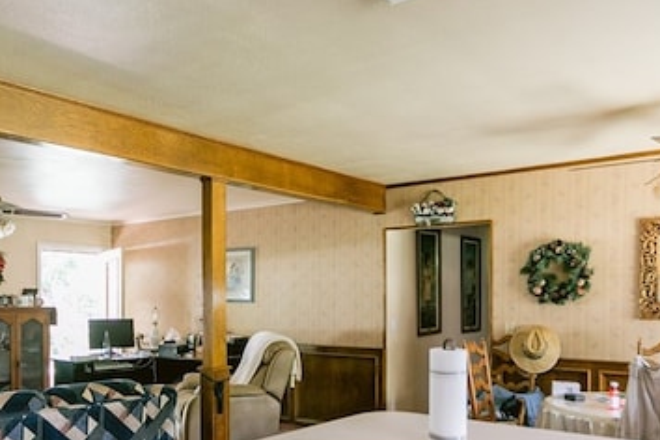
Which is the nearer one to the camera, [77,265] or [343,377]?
[343,377]

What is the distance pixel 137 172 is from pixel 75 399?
2.69m

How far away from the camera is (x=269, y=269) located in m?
6.83

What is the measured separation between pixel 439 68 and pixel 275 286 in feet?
14.1

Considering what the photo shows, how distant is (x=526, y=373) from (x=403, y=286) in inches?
67.8

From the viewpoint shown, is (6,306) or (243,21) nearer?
(243,21)

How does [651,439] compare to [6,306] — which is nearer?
[651,439]

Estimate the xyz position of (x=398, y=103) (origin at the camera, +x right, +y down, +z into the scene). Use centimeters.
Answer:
(39, -65, 343)

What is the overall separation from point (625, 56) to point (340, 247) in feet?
12.5

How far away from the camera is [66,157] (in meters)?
4.58

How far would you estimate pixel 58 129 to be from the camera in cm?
330

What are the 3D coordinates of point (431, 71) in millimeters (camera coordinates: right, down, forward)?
(493, -708, 2953)

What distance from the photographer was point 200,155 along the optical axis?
13.5ft

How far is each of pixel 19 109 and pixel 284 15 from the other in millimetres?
1636

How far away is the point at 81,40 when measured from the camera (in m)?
2.59

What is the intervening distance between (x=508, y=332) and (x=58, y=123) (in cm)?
385

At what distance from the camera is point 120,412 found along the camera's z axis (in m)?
2.72

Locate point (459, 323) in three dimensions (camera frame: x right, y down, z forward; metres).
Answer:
(1.56, 1.25, 6.94)

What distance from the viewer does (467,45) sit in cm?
266

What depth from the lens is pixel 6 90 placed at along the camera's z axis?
3070 mm

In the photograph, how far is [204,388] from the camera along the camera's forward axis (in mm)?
3937

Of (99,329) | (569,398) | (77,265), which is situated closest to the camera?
(569,398)

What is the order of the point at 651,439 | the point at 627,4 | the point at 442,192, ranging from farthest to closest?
the point at 442,192 > the point at 651,439 > the point at 627,4
